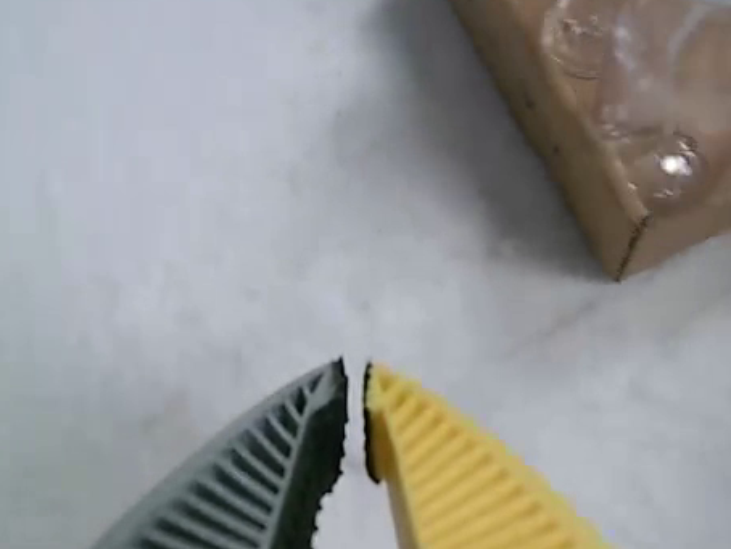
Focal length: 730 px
If I'm looking through this camera, how far away is the spot at pixel [177, 371]? Answer in a sentence. -> That's 26.5 cm.
If I'm looking through this camera, how far away is the spot at pixel [499, 301]? Answer in a sentence. -> That's 24.8 cm.
If I'm looking through this camera, how far away is the spot at pixel [314, 121]? Answer in a sentence. -> That's 28.9 cm.
If I'm looking through this camera, how far away is the spot at pixel [599, 419]? Answer in a sentence. -> That's 23.0 cm.
If I'm looking through this camera, how far away is the spot at pixel [108, 382]? Answer in a sentence. -> That's 26.9 cm.
If I'm looking through this camera, how far away is the spot at pixel [63, 226]? Answer in a sentence. -> That's 29.7 cm.
